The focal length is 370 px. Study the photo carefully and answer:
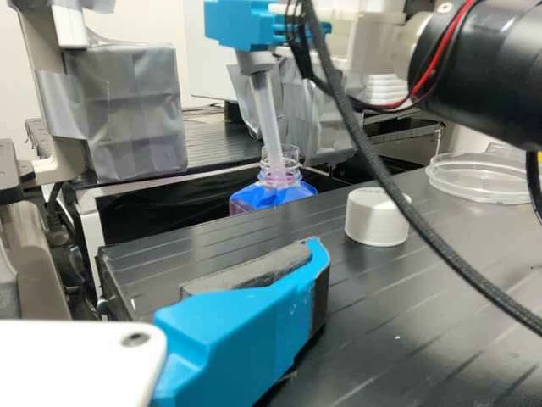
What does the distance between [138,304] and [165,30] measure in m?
1.002

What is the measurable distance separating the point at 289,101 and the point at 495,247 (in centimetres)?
28.4

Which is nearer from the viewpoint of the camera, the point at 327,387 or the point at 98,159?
the point at 327,387

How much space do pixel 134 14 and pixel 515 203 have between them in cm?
98.2

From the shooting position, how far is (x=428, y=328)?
0.158 m

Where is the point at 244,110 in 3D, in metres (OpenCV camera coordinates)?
(-0.039, -0.138, 0.548)

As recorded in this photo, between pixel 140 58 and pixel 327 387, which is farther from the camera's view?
pixel 140 58

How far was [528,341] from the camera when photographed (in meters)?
0.151

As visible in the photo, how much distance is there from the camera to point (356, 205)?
229 millimetres

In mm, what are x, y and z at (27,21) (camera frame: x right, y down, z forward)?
(-190, -142, 290)

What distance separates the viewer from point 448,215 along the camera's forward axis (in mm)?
276

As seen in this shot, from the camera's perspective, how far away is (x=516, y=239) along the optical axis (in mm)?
239

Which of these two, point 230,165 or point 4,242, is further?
point 230,165

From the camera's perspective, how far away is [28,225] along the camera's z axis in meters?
0.324

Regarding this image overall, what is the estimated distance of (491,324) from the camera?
16.1 centimetres

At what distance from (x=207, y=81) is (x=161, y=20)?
1.494ft

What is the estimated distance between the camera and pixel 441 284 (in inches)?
7.45

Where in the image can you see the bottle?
[273, 193]
